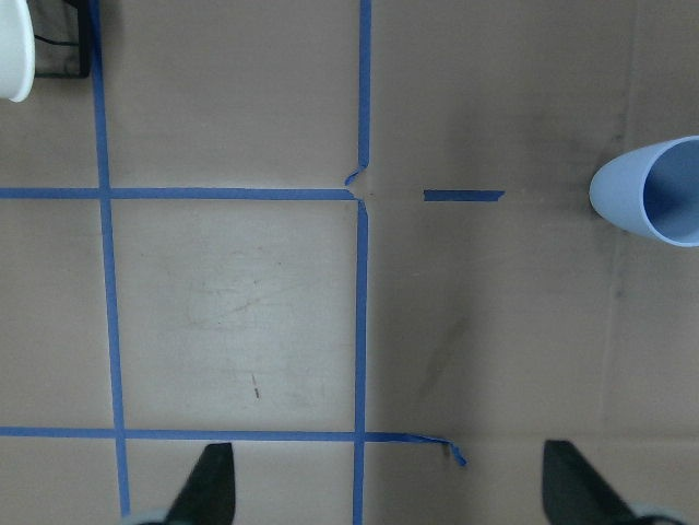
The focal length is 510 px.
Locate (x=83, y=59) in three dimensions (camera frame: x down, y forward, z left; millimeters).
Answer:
(-179, 445, 239)

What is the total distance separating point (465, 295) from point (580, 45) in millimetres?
245

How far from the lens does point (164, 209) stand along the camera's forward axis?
1.544 ft

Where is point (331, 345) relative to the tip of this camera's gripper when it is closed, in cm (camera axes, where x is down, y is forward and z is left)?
(2.2, 32.9, 3.4)

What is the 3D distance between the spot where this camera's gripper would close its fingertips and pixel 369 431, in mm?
360

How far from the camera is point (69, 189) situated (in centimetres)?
46.8

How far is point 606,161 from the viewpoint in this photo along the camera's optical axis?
0.46m

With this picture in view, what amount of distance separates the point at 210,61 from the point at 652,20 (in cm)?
39.1

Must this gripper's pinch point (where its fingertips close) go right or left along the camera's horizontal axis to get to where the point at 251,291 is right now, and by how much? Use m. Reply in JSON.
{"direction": "left", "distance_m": 0.110}

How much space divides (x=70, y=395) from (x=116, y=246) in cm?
15.9

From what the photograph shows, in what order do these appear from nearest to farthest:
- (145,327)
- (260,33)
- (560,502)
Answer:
(560,502), (260,33), (145,327)

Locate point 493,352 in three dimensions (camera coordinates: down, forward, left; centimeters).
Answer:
(8.8, 48.9, -13.4)

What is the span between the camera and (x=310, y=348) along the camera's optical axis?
49.0 centimetres

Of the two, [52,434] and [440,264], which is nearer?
[440,264]

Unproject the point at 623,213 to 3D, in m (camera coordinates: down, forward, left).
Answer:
(-0.038, 0.398, -0.212)

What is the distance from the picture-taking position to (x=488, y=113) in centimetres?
45.4

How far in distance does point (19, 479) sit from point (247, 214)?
0.36 metres

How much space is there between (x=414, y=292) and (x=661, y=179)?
0.782 feet

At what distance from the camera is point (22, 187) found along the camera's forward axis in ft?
1.54

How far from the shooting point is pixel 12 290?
483 millimetres

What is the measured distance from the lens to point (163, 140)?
46.1cm

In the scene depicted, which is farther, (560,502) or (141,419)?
(141,419)

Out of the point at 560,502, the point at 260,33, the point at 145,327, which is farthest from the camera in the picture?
the point at 145,327

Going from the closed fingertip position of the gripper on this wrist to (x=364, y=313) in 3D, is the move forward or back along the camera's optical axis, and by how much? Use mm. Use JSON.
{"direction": "forward", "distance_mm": 324}

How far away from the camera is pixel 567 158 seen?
0.46 m

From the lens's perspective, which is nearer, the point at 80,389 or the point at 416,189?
the point at 416,189

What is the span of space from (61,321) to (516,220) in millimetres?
444
